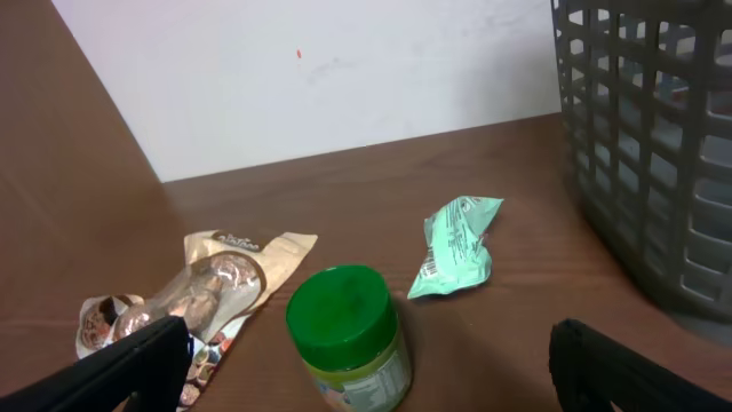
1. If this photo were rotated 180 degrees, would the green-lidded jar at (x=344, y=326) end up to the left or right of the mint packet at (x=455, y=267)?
right
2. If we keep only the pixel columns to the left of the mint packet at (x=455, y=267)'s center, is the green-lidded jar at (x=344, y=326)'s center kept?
yes
